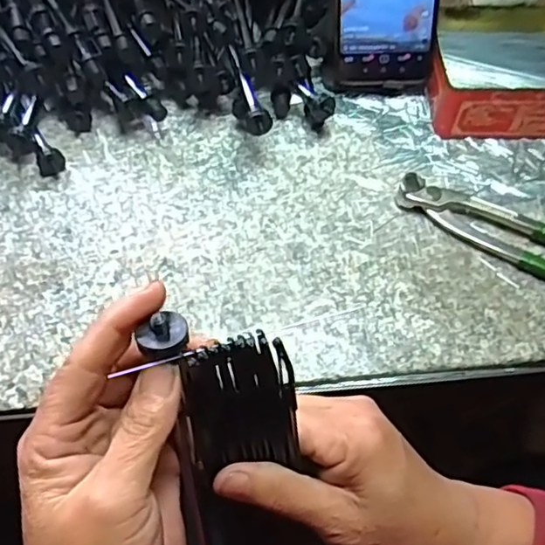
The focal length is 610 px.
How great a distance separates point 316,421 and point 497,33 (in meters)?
0.418

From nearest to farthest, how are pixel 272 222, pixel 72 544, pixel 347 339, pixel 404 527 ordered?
pixel 72 544 < pixel 404 527 < pixel 347 339 < pixel 272 222

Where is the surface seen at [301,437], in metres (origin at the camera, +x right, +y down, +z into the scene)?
(0.013, 0.072, 0.260)

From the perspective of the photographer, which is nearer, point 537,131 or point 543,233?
point 543,233

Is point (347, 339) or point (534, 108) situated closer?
point (347, 339)

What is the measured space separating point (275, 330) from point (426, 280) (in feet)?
0.381

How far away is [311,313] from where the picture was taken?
0.420 metres

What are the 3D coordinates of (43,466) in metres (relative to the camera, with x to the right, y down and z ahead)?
(-0.085, 0.072, 0.223)

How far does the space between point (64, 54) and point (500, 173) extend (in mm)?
350

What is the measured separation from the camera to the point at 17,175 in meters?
0.485

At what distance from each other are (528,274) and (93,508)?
0.348 meters

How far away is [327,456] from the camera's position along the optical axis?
25.7 centimetres

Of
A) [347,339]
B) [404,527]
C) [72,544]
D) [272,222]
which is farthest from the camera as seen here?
[272,222]

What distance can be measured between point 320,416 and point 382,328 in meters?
0.162

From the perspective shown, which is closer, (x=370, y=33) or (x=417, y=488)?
(x=417, y=488)

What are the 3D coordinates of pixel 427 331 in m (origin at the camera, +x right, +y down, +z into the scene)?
(0.108, 0.042, 0.414)

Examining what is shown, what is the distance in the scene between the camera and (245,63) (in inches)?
18.75

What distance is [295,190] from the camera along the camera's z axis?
0.477 m

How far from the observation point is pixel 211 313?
0.420 meters

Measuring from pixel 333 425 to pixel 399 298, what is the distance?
186 millimetres

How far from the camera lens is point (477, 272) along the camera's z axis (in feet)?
1.442

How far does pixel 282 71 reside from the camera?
49.5cm

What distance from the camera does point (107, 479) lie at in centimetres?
21.2
